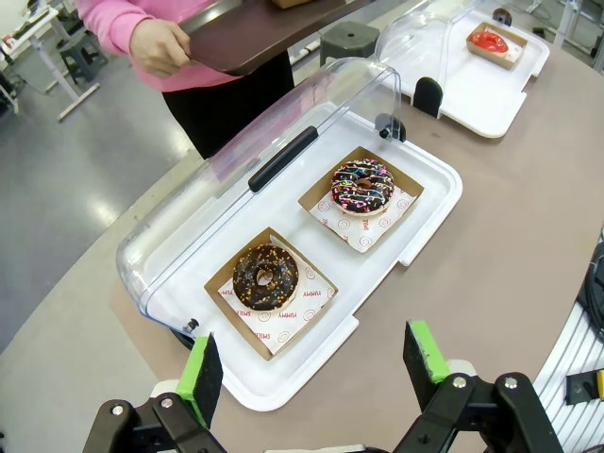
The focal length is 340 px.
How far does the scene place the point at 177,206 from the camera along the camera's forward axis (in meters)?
0.344

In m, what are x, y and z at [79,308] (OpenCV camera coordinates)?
(-1.168, 0.406, 1.503)

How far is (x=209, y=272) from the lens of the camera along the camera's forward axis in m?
0.495

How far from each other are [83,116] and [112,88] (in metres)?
0.349

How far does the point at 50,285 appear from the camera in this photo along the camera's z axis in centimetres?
159.9

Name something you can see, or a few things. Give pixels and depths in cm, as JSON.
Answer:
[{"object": "chocolate donut", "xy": [264, 276], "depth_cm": 46.3}, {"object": "sprinkled donut", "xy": [361, 184], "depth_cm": 49.1}]

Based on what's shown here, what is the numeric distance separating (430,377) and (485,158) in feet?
1.774

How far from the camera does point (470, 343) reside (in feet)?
1.330

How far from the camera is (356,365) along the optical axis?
419mm

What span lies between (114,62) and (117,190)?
5.632 feet

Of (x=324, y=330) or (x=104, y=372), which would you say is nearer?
(x=324, y=330)

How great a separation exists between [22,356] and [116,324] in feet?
2.623

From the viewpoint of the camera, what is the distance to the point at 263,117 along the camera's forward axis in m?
0.395

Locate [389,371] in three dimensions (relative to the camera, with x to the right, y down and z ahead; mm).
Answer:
(114, 182, 409)

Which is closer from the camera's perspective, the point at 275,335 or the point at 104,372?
the point at 275,335

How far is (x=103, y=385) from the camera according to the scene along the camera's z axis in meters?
1.301

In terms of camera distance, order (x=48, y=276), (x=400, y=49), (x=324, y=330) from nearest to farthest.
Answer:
(x=324, y=330), (x=400, y=49), (x=48, y=276)

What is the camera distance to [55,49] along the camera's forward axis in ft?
10.219
